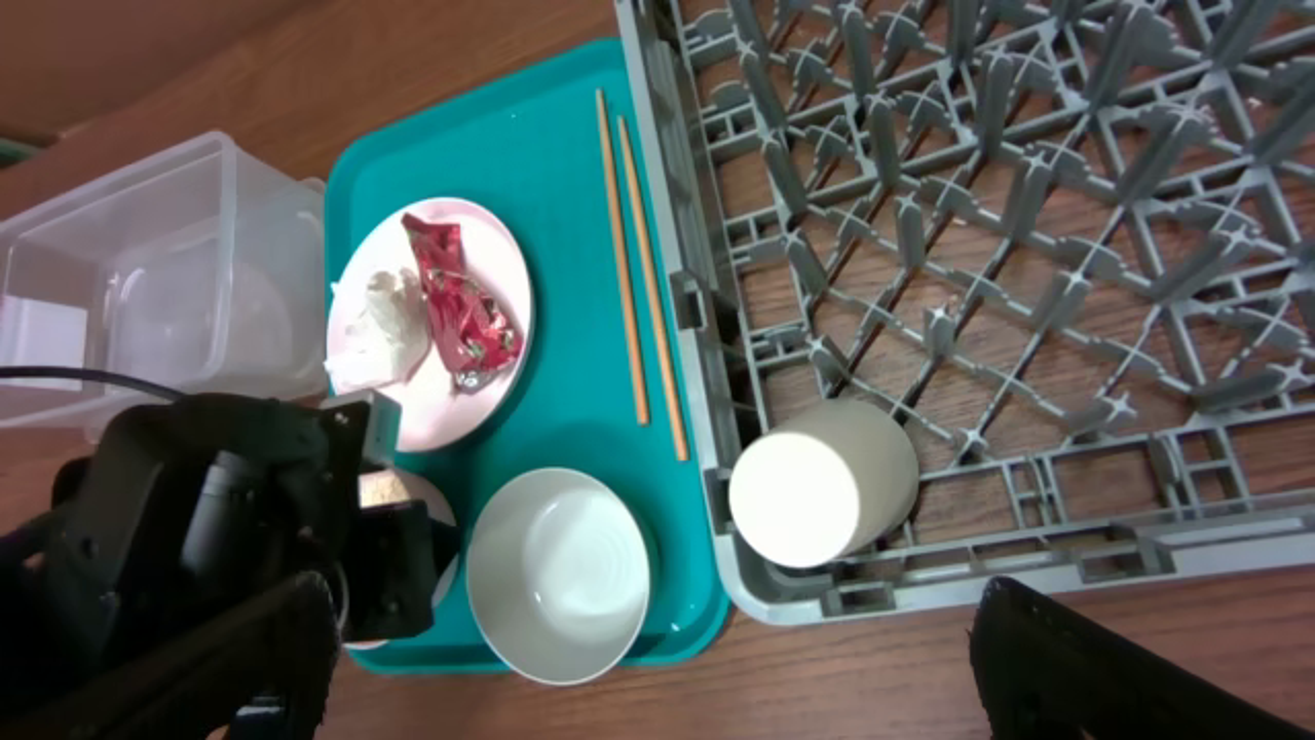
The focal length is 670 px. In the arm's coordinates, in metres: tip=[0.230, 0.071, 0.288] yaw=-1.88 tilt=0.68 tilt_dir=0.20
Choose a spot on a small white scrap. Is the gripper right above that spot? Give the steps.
Small white scrap: pixel (385, 329)
Where the gripper would land: (825, 524)
Offset right in the image ≈ -0.309 m
Offset up in the image ≈ 0.119 m
Image right, in the arm's axes = (cos(yaw), sin(yaw)) = (cos(-1.88), sin(-1.88)) = (-0.304, -0.953)
Image up, in the arm's axes = (-sin(yaw), cos(yaw)) = (0.953, -0.304)
Move = offset right × image right + offset up × image up = -0.309 × (-0.304, -0.953) + 0.119 × (0.953, -0.304) = (0.207, 0.258) m
New position = tip + move = (0.230, 0.071) + (0.207, 0.258) = (0.437, 0.329) m
Distance to move = √(0.207² + 0.258²) = 0.331 m
Lined up (within 0.02 m)? 0.331 ≥ 0.02, so no
